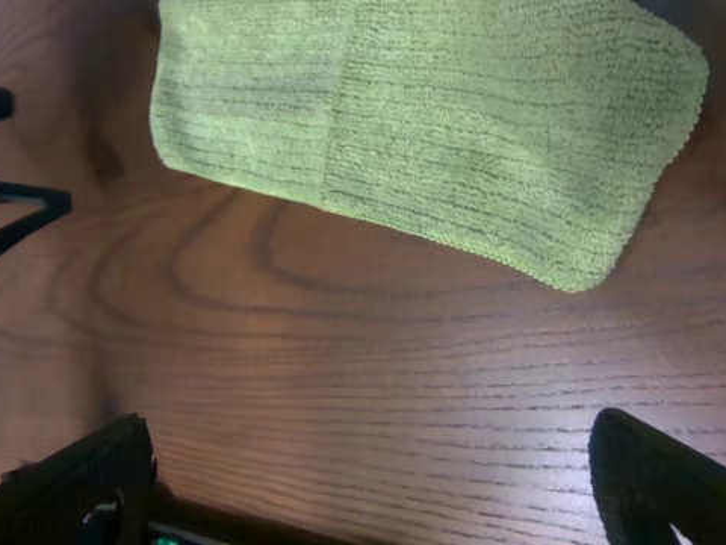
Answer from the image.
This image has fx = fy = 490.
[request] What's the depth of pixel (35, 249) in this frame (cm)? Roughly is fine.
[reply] Approx. 46 cm.
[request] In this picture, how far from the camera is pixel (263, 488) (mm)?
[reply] Approx. 293 mm.
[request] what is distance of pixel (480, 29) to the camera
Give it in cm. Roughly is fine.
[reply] Approx. 19 cm.
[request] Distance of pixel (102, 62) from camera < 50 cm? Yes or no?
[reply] Yes.
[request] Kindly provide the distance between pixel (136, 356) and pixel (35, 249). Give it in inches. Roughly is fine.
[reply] Approx. 7 in.
